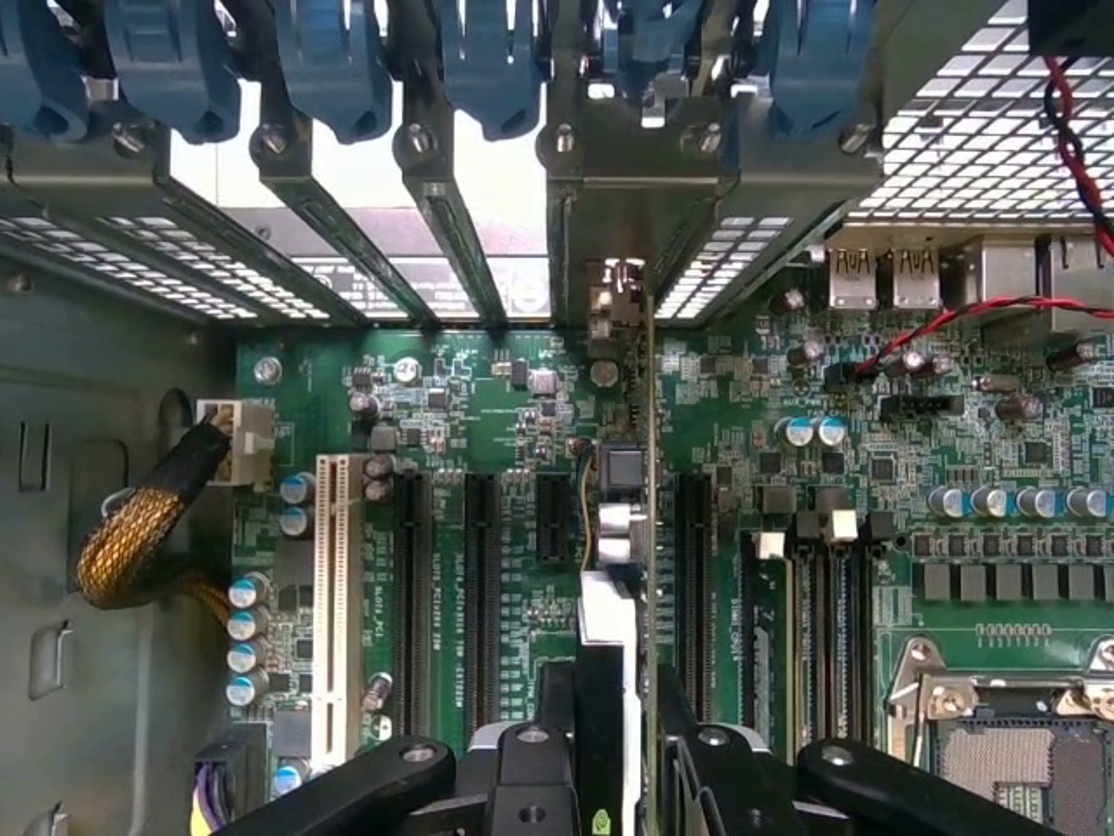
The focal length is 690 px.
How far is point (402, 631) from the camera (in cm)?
19.9
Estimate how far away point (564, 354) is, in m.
0.205
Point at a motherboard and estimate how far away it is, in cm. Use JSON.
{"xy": [436, 418], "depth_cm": 20.4}
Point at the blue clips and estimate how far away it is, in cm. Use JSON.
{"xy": [486, 70], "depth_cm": 8.5}
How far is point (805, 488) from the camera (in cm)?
20.3
